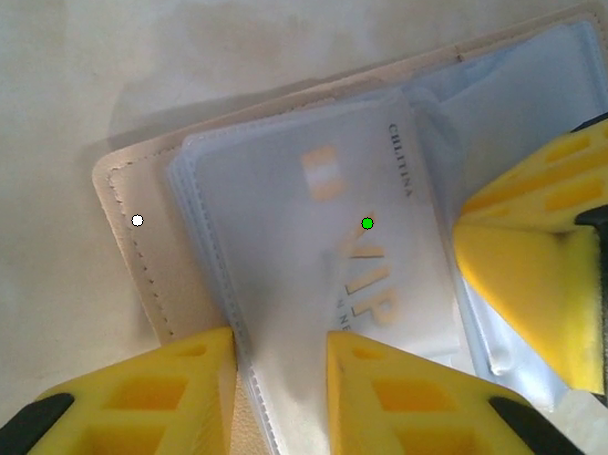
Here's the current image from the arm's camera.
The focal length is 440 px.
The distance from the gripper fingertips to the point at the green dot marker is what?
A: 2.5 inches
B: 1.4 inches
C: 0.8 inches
B
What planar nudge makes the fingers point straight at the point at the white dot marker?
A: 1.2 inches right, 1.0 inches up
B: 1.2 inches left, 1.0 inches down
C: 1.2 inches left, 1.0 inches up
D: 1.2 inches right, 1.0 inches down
C
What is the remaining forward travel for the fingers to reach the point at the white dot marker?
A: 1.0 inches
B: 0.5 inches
B
